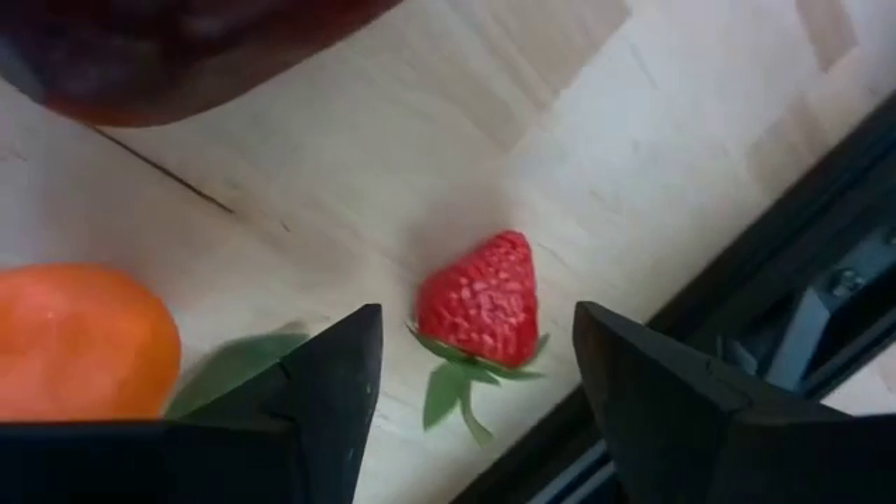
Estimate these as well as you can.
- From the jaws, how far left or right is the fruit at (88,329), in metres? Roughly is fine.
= left by 0.07
